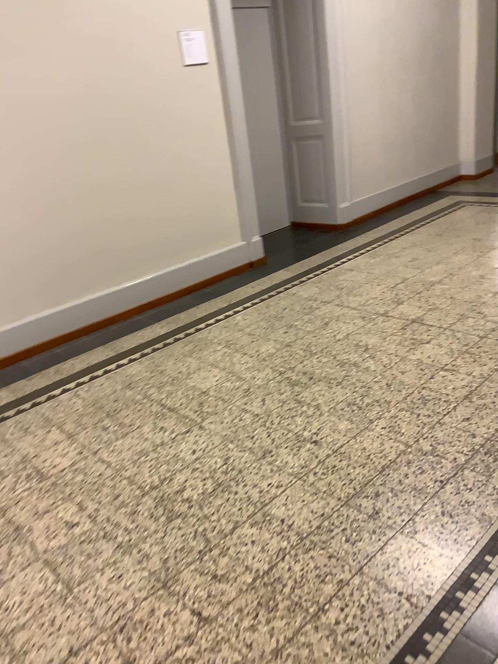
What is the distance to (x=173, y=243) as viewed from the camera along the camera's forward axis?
4039 millimetres

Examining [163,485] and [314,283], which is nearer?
[163,485]

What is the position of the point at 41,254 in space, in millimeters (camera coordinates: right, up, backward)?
(-1257, 430, -3361)

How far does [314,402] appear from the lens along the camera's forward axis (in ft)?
8.14

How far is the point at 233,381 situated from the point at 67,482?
936 mm

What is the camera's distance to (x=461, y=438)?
2.10 meters

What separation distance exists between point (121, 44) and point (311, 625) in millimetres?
3367

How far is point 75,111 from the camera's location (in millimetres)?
3324

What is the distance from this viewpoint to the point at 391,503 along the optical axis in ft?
5.98

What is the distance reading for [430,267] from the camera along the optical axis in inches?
154

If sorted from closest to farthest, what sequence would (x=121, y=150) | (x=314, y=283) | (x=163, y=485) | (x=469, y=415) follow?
(x=163, y=485) < (x=469, y=415) < (x=121, y=150) < (x=314, y=283)

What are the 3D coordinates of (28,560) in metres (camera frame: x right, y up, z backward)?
(-0.71, -0.76, -1.79)

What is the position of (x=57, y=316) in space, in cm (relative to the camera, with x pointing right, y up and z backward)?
(-120, 5, -347)

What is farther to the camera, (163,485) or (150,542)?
(163,485)

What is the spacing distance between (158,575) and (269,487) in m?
0.50

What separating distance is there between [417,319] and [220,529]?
184 centimetres

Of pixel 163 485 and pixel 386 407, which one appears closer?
pixel 163 485

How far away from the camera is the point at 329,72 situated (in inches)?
188

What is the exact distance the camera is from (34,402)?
2.81 meters

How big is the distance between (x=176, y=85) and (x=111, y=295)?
1502mm

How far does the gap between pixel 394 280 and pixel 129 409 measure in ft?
6.79

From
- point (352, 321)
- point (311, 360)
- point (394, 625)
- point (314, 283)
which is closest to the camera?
point (394, 625)

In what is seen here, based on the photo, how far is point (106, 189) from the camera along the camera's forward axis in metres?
3.57
